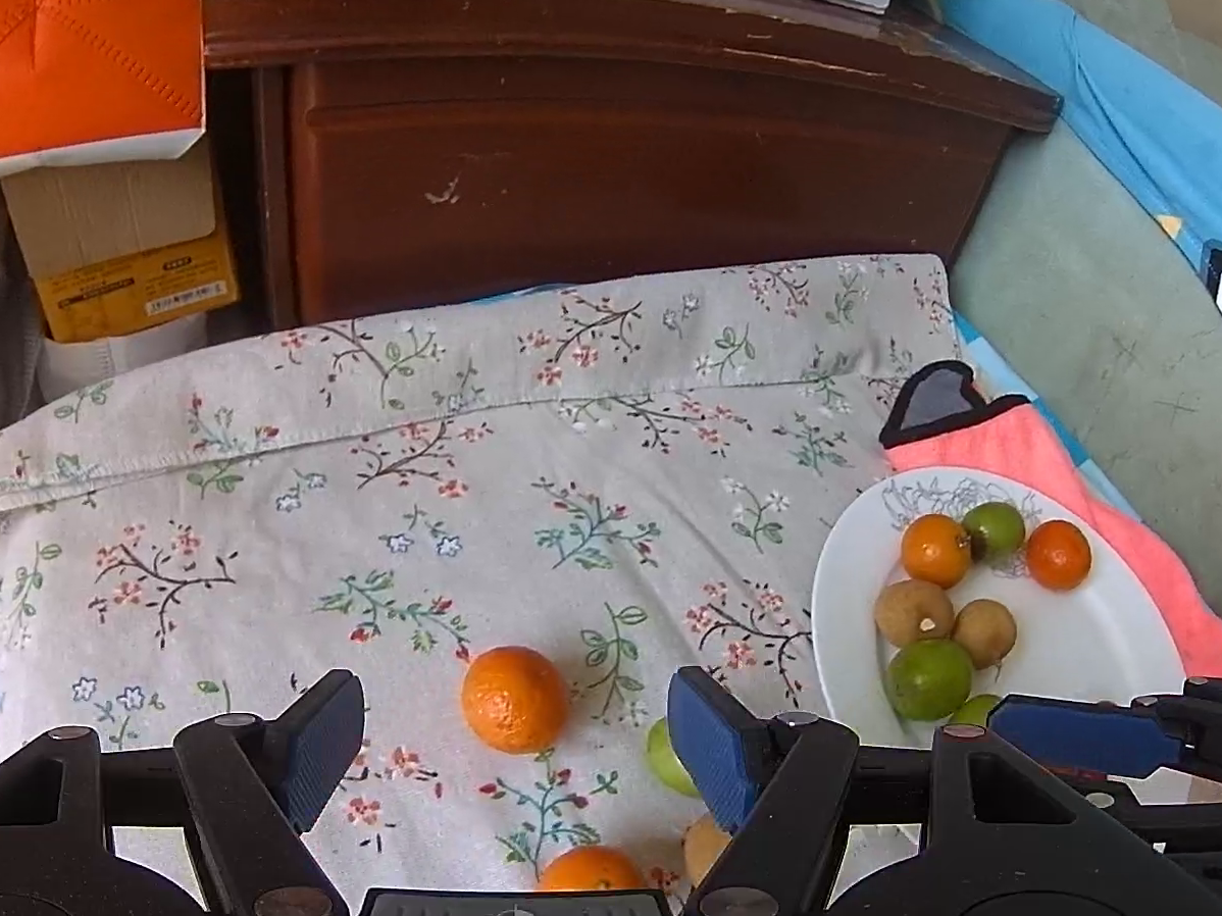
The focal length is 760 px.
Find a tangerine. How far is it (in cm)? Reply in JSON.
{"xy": [514, 696], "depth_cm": 21.5}
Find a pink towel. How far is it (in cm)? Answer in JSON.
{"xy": [1018, 447], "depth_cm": 32.2}
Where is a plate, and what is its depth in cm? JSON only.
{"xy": [1098, 641], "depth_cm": 26.9}
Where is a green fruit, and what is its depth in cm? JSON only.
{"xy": [927, 677], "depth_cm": 23.1}
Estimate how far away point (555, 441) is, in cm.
32.5
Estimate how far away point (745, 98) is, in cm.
30.8
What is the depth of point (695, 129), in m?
0.315
